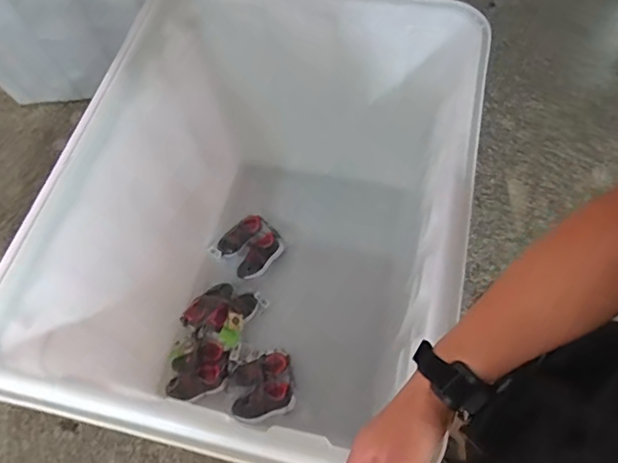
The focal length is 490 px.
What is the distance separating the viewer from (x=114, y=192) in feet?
3.56

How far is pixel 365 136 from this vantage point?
138.3 cm

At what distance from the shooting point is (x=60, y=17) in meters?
1.44

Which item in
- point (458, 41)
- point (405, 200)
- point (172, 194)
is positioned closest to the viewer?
point (458, 41)

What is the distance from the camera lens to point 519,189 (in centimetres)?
162.5

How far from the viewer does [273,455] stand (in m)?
0.68

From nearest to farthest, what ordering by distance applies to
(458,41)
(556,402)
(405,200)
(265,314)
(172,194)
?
(556,402) < (458,41) < (172,194) < (265,314) < (405,200)

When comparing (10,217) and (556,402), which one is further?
(10,217)

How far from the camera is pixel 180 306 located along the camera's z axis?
1.34 meters

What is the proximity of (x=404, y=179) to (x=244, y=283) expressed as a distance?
0.57 meters

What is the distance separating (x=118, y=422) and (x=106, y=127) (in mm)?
628

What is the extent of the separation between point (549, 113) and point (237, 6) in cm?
122.6

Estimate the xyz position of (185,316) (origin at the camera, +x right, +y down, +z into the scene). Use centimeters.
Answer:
(-34.9, 24.1, 137.7)

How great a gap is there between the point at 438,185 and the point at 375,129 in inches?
17.47

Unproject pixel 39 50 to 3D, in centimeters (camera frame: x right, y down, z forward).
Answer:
(-85.8, -57.5, 155.0)

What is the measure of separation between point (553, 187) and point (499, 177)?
0.18 metres

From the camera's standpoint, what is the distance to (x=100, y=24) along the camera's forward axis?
57.57 inches

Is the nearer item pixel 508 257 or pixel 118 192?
pixel 118 192

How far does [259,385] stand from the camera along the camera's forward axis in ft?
4.12

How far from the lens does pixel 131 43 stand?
1060mm

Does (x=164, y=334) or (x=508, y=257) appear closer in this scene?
(x=164, y=334)

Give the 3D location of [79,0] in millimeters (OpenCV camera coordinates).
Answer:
(-658, -662, 1395)

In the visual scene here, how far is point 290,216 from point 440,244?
0.89 m
